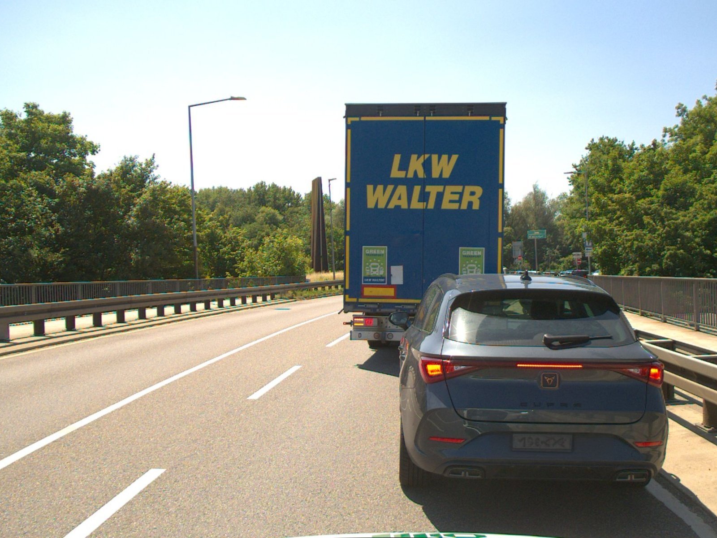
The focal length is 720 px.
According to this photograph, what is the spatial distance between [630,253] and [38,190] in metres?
35.7

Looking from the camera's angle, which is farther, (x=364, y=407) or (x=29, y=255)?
(x=29, y=255)

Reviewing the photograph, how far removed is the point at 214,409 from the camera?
785cm

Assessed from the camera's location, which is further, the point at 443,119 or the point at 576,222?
the point at 576,222

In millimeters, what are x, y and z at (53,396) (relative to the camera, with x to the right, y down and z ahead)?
(-3649, 1457, 8859)

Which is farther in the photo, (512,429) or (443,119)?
(443,119)

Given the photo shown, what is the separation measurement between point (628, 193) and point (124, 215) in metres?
31.3

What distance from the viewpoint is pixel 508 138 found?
1107 cm

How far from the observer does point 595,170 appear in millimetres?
57627

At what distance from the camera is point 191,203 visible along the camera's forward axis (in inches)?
1505

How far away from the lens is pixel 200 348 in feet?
45.8

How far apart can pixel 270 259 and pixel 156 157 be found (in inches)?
417

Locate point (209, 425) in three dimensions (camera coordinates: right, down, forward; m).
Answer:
(-1.42, 1.43, 7.02)

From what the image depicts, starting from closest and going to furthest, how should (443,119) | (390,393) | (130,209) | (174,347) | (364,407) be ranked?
(364,407)
(390,393)
(443,119)
(174,347)
(130,209)

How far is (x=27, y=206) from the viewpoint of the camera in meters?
30.5

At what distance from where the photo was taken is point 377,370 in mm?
11227

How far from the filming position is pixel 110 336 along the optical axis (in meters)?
16.6

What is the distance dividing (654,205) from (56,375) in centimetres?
3914

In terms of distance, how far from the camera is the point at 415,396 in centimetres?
468

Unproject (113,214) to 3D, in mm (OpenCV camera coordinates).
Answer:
(-10687, -2260, 32049)

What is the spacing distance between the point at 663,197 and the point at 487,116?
132 feet

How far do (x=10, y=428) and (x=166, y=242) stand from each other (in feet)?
85.8

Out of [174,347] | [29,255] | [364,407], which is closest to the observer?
[364,407]
